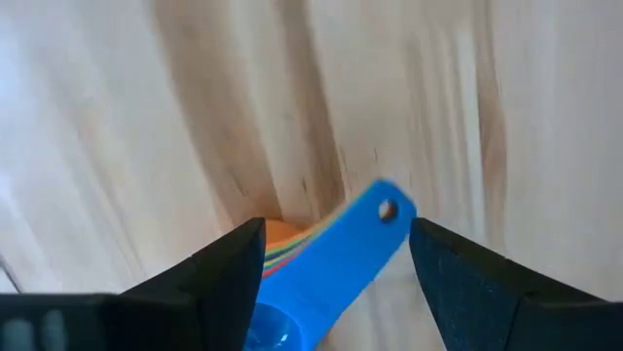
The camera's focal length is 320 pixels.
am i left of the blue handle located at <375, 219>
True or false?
true

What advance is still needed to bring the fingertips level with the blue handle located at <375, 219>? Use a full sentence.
To be level with the blue handle located at <375, 219>, the gripper must still advance 0.031 meters.

